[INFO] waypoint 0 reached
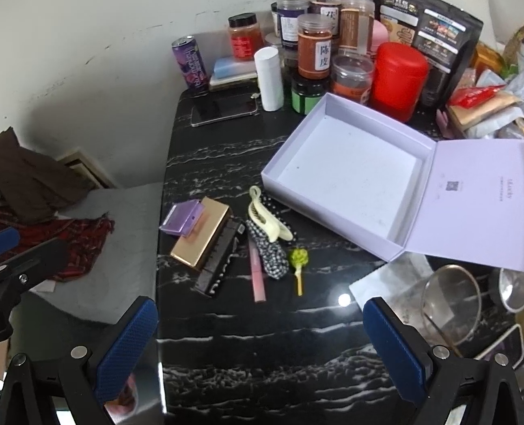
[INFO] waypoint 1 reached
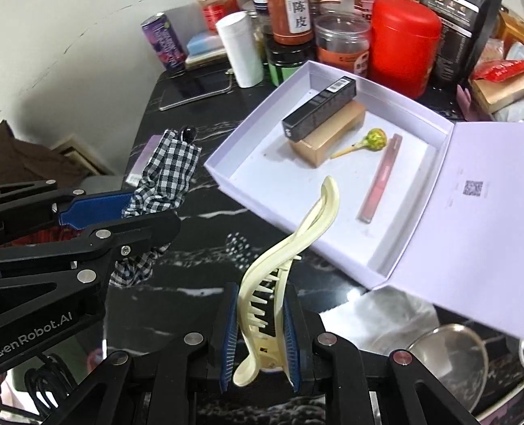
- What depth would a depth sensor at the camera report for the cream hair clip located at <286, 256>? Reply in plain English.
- 0.099 meters, roughly.
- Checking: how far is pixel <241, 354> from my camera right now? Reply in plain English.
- 0.233 meters, roughly.
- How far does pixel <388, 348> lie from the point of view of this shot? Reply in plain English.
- Looks like 0.201 meters.
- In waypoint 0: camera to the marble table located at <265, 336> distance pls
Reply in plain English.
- 0.302 meters, roughly.
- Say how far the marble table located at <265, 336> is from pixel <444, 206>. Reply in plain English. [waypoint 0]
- Approximately 0.292 meters.
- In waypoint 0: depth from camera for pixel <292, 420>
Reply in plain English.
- Pixel <292, 420> sits about 0.242 meters away.
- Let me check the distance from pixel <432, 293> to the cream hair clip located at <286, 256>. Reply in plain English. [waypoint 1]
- Straight line: 0.127 meters.
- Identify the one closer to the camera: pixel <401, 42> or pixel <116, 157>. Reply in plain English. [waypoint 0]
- Pixel <401, 42> is nearer the lens.
